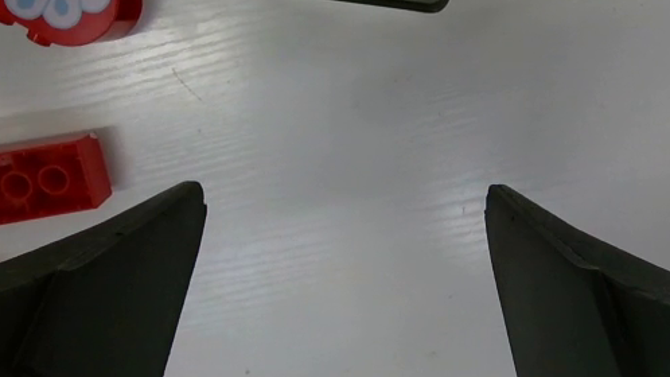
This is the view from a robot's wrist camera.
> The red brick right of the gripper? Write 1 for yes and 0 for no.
0
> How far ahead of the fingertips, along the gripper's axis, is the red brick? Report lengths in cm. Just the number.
4.7
